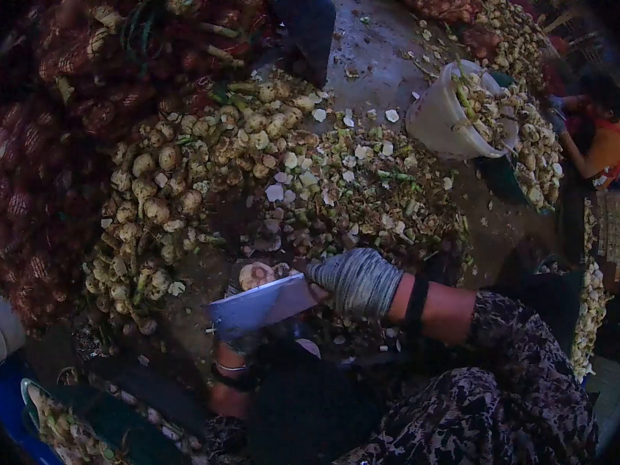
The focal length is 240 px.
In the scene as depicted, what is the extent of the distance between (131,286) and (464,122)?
2.795 ft

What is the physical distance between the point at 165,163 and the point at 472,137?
665 mm

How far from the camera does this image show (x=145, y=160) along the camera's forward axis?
0.400 m

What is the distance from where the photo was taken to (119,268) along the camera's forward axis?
0.432m

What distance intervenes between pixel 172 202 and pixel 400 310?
48.9 centimetres

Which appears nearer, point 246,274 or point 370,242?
point 246,274

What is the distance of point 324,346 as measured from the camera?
59.6 cm

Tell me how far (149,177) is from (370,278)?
468 mm

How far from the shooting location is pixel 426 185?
60.1cm

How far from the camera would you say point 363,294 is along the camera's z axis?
286 millimetres

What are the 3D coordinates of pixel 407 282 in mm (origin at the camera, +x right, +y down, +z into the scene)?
(127, 65, 289)

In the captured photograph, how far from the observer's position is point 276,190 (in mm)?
553

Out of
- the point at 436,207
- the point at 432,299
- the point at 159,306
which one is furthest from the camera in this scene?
the point at 436,207

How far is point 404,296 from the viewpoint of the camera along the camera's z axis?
0.281m

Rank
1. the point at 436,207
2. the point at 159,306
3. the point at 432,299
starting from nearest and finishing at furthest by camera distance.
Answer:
the point at 432,299 → the point at 159,306 → the point at 436,207

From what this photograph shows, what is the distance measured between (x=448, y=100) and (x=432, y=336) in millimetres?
469

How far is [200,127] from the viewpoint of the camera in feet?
1.488

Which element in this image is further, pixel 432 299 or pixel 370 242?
pixel 370 242

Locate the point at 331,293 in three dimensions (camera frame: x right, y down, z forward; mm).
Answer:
(28, 79, 301)

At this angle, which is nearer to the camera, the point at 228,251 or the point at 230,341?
the point at 230,341

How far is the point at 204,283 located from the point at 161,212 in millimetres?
221

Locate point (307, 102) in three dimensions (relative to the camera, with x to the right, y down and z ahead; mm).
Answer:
(-5, -330, 541)

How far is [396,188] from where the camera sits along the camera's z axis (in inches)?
22.35
